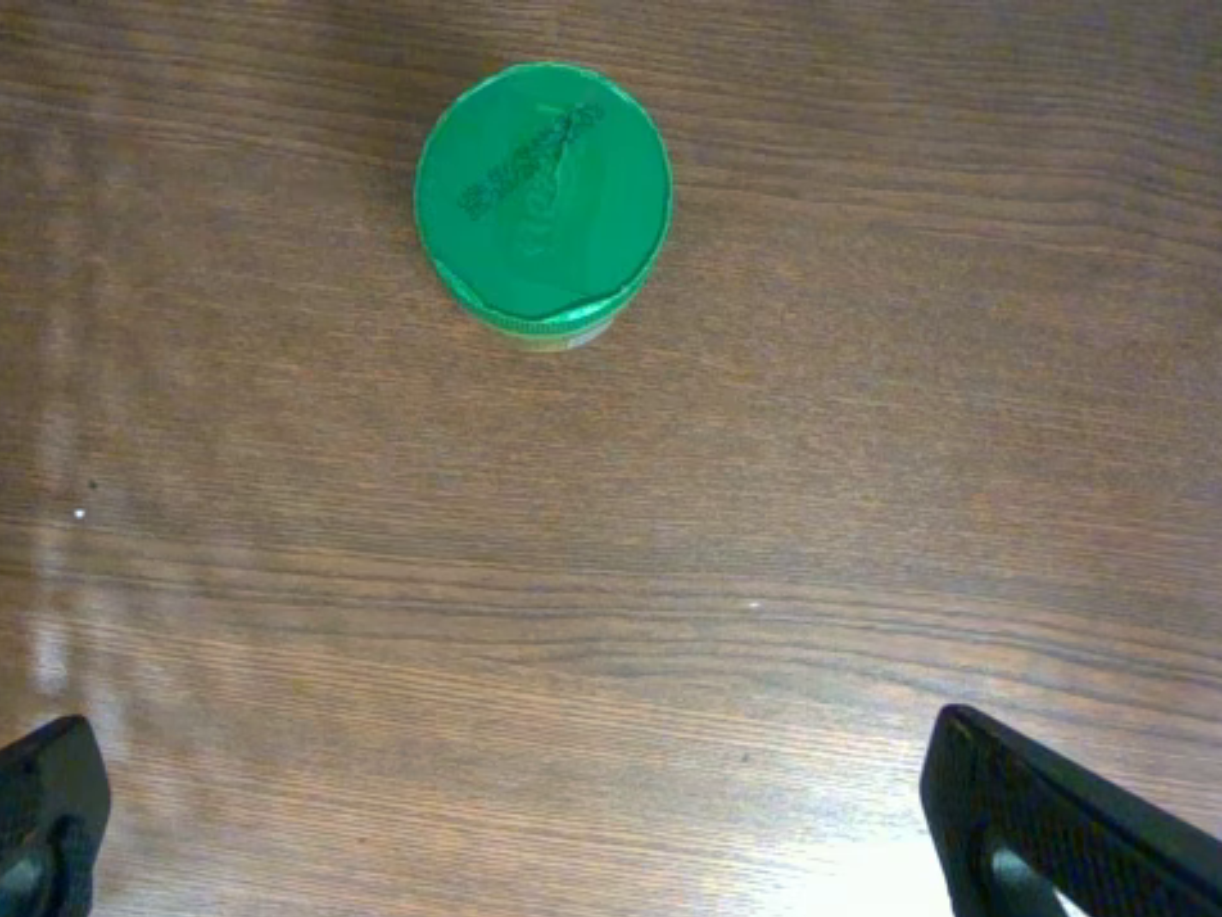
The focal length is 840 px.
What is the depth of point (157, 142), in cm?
29.9
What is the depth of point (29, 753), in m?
0.08
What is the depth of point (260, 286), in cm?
30.0
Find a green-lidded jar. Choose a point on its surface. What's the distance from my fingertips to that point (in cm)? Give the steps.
Where the fingertips would meet: at (511, 759), depth ≈ 9.5 cm
Green-lidded jar: at (545, 199), depth ≈ 21.0 cm
Ahead = object depth - fingertip depth = 21.0 - 9.5 = 11.5 cm
Right of the fingertips ≈ 0.7 cm
Down from the fingertips ≈ -10.0 cm
Total distance = √(ahead² + right² + down²) = √(11.5² + 0.7² + (-10.0)²) = 15.3 cm
